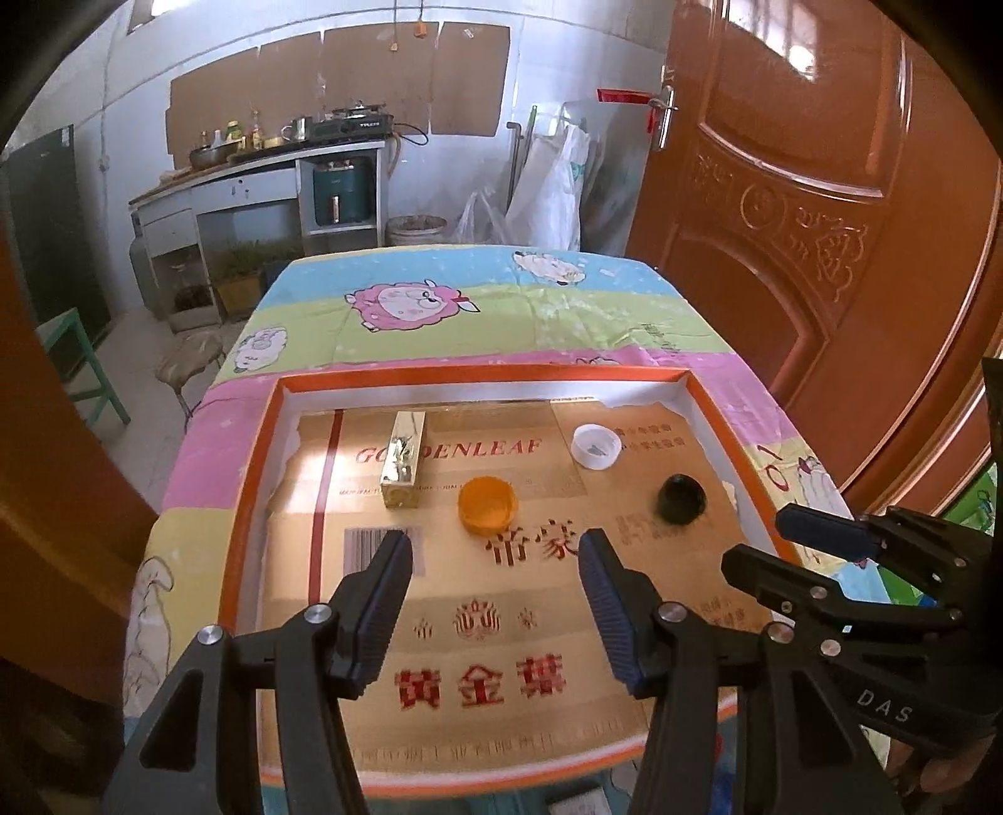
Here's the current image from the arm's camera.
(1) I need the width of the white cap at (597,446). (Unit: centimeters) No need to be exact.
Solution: 3 centimeters.
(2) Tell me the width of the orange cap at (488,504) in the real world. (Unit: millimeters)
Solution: 30 millimeters.
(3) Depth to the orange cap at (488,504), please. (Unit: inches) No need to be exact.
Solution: 8 inches.
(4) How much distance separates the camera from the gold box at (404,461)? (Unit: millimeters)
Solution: 199 millimeters.
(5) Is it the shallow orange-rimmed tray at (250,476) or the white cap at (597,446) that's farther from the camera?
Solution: The white cap.
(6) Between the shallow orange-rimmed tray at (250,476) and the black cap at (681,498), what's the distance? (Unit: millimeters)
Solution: 243 millimeters.
